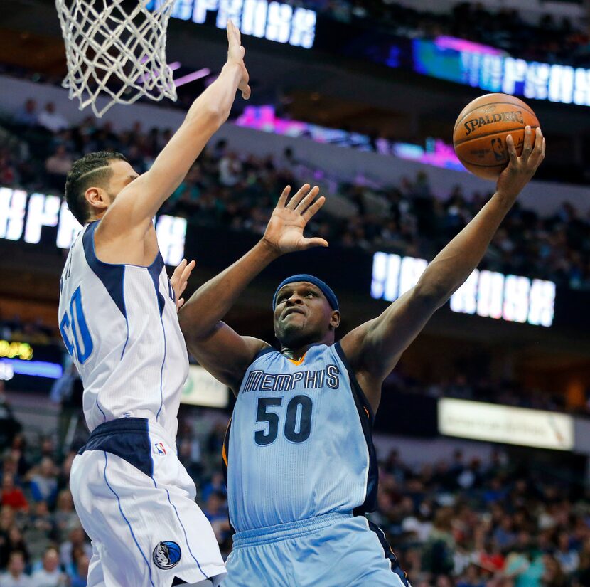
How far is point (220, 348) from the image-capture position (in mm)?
4926

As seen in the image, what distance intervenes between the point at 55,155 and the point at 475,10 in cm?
1446

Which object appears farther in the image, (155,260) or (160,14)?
(160,14)

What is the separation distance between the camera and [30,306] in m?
24.8

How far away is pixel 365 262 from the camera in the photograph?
21062 mm

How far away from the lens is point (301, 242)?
466 centimetres

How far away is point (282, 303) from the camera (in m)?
4.96

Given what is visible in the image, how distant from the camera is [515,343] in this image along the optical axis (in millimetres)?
25297

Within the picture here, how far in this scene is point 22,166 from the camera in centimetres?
1805

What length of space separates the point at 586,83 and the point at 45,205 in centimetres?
1614

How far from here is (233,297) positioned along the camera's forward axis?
16.0ft

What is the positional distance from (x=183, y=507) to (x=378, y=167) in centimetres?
2227

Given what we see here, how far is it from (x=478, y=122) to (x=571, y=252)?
1984 centimetres

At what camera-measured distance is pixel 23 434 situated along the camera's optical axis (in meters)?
14.3

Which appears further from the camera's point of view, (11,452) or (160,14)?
(11,452)

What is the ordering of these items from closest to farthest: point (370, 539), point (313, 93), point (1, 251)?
point (370, 539) → point (1, 251) → point (313, 93)

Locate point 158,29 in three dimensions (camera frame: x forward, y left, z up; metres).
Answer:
(5.50, 0.76, 1.47)

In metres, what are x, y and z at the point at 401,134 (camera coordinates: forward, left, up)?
(29.06, -3.13, 4.67)

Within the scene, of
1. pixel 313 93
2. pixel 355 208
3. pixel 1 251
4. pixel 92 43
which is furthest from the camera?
pixel 313 93

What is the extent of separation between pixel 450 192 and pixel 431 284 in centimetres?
2176

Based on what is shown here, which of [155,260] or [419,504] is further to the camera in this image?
[419,504]

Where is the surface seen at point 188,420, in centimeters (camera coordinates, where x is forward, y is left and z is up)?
(1705, 185, -219)

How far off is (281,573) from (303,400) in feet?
2.59
